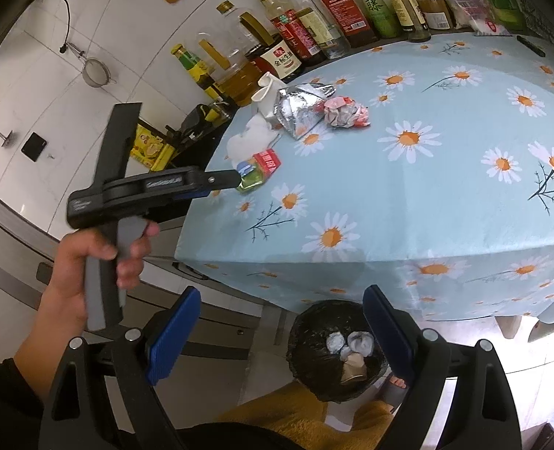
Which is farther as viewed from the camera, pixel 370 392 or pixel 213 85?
pixel 370 392

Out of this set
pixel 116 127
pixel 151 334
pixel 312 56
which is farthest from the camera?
pixel 312 56

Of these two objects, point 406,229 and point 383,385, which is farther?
point 383,385

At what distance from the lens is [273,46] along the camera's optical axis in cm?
37.4

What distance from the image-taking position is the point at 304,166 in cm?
26.8

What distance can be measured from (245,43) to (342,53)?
0.229m

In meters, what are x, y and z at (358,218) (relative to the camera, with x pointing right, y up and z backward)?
(0.072, 0.006, -0.189)

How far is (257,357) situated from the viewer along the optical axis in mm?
1108

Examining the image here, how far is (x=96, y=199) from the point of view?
0.135 meters

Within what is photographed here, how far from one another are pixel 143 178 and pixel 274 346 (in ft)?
3.825

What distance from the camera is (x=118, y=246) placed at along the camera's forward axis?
0.164 meters

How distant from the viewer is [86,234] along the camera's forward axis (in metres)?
0.135

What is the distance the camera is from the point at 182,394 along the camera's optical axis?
0.777m

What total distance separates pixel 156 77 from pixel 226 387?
1468 millimetres

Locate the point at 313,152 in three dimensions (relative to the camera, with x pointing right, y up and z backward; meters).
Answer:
(0.046, 0.091, -0.269)

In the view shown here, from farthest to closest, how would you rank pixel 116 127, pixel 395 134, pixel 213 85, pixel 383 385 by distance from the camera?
pixel 383 385 > pixel 213 85 > pixel 395 134 > pixel 116 127

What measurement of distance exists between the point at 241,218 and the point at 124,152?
17.4cm

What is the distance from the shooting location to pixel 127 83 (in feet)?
1.918

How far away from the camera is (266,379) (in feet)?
3.328

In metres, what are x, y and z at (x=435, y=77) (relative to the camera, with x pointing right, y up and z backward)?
(0.213, 0.202, -0.196)

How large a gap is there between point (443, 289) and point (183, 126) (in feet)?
2.836

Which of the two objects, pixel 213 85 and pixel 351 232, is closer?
pixel 351 232

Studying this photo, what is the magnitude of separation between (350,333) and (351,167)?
1.622 ft
